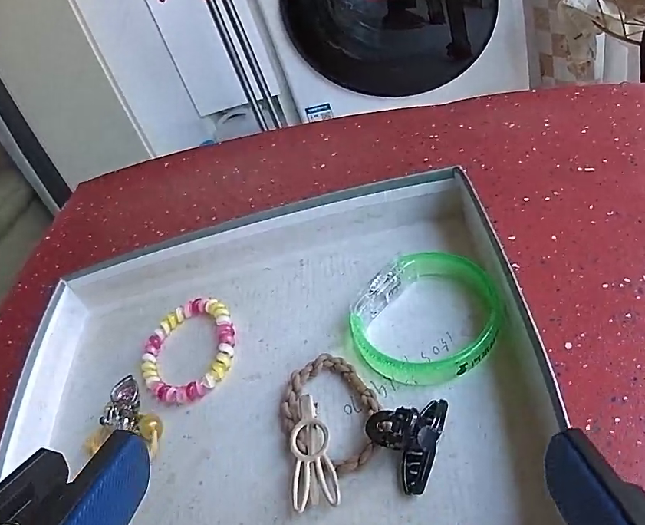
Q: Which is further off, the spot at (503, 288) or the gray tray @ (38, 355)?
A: The gray tray @ (38, 355)
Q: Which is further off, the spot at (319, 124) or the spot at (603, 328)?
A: The spot at (319, 124)
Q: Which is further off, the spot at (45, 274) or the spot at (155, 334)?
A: The spot at (45, 274)
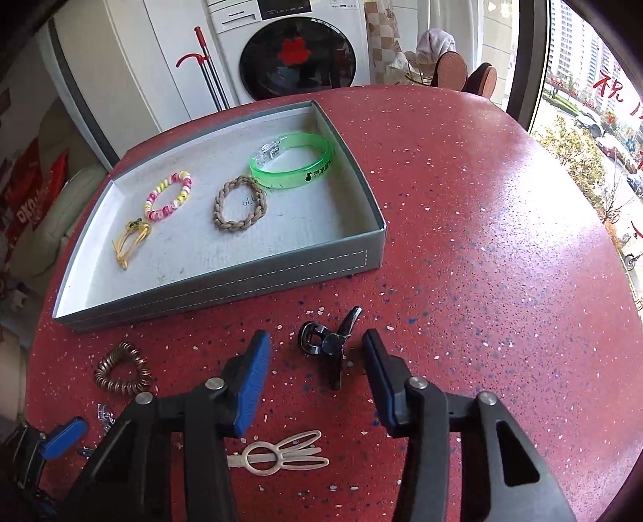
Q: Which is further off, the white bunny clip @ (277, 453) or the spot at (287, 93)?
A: The spot at (287, 93)
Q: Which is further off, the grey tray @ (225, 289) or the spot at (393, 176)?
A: The spot at (393, 176)
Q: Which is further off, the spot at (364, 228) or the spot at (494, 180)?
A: The spot at (494, 180)
